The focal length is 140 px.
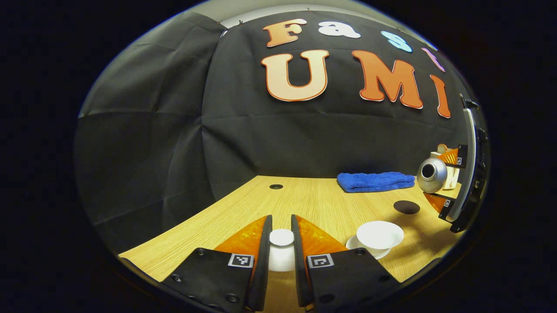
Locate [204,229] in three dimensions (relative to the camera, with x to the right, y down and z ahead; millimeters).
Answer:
(-162, 174, 238)

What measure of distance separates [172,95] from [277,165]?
2.050 ft

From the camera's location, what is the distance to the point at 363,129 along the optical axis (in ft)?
1.70

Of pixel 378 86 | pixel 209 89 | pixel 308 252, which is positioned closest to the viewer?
pixel 308 252

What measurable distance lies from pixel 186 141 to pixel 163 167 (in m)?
0.17

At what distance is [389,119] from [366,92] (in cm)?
16.8

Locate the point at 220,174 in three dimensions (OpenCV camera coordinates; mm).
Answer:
(-304, 90, 682)

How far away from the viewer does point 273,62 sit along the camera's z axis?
21.22 inches

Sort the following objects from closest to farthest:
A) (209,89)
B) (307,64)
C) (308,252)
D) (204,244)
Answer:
(308,252) → (204,244) → (307,64) → (209,89)

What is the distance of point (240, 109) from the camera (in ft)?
2.06

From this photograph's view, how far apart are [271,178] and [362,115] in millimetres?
555

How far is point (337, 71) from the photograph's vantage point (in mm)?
463

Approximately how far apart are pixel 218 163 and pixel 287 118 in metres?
0.43

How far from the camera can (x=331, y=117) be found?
0.55 metres

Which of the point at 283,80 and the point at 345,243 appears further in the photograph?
the point at 283,80

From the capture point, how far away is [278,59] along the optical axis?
0.53 m

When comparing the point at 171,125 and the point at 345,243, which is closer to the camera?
the point at 345,243

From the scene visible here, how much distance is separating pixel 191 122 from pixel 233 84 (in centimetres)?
30.2

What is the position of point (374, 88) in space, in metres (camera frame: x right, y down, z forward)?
(0.422, -0.357, 0.424)

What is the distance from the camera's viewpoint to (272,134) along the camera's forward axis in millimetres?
649

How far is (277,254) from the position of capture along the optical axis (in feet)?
0.27

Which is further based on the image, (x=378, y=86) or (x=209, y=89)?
(x=209, y=89)

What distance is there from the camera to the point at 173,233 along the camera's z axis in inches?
7.54
